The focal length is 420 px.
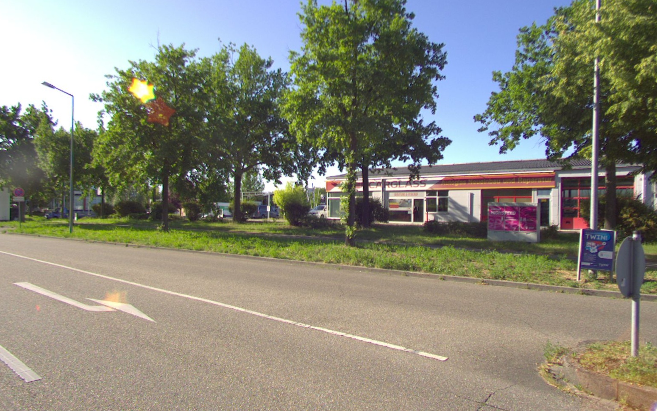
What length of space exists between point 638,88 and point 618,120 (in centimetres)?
103

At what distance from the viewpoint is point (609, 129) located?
32.3 feet

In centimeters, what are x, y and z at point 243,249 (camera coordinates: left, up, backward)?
(321, -161, -1591)

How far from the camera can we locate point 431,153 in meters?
22.1

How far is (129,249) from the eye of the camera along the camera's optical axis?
1834 cm

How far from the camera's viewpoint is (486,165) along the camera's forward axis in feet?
122

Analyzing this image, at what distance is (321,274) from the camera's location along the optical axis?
1125cm

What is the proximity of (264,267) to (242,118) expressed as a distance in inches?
689

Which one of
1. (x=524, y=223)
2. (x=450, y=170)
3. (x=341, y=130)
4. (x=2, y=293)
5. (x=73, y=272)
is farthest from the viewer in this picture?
(x=450, y=170)

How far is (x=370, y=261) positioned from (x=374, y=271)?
67cm

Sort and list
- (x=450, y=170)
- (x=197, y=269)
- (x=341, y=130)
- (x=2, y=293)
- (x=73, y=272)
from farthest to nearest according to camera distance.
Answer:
(x=450, y=170), (x=341, y=130), (x=197, y=269), (x=73, y=272), (x=2, y=293)

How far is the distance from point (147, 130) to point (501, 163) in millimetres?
29856

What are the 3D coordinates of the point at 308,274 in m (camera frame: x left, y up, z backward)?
(0.52, -1.76, -11.20)

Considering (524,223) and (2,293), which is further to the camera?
(524,223)

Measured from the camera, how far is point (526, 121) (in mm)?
17179

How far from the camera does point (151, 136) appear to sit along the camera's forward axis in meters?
19.9

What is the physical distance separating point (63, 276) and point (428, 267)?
352 inches

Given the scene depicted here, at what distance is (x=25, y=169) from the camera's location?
122 ft

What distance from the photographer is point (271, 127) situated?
91.0ft

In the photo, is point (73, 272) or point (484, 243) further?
point (484, 243)

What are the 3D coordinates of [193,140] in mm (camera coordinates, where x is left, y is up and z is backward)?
(6481, 3048, -20128)

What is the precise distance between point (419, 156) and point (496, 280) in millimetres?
12512

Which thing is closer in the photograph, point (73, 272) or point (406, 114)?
point (73, 272)
